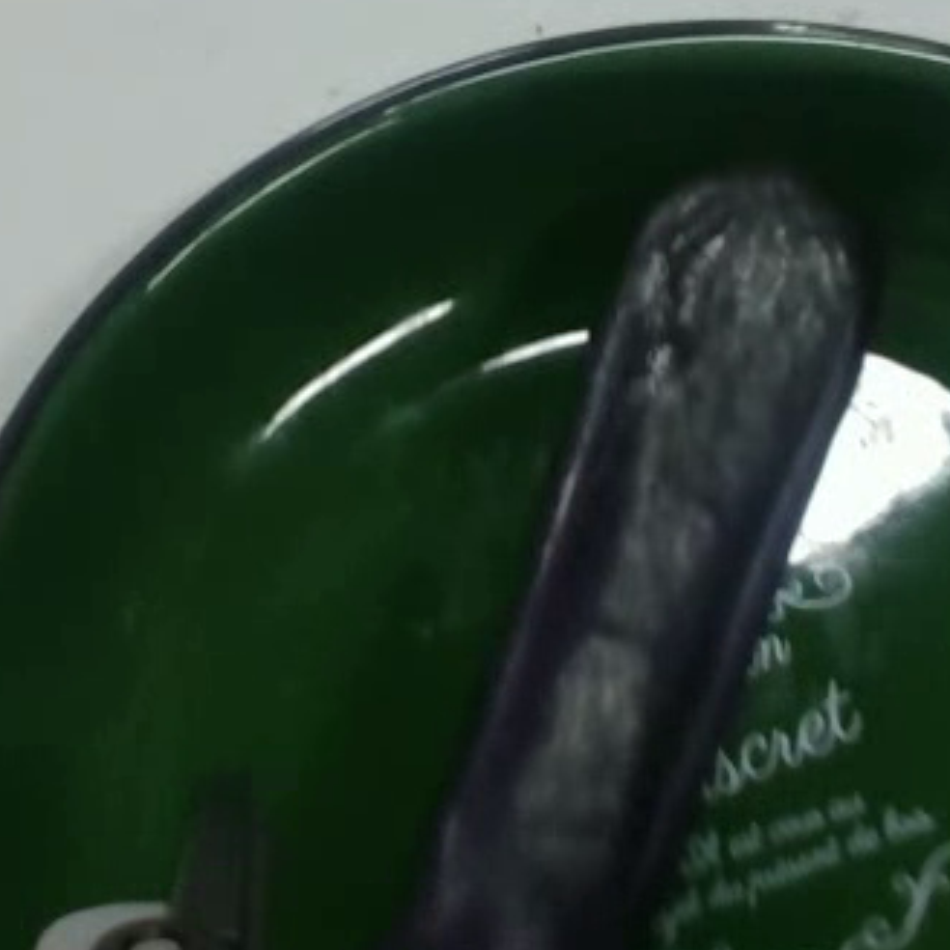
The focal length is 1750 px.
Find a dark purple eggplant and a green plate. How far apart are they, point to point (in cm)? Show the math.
Dark purple eggplant: at (661, 569), depth ≈ 23.5 cm
Green plate: at (146, 687), depth ≈ 26.3 cm
Difference in the image plane ≈ 7.5 cm
Depth difference = 26.3 - 23.5 = 2.8 cm
Straight-line distance = sqrt(difference in the image plane^2 + depth difference^2) = sqrt(7.5^2 + 2.8^2) = 8.0 cm
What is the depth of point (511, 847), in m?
0.225
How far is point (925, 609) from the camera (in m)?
0.265
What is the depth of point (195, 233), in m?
0.261
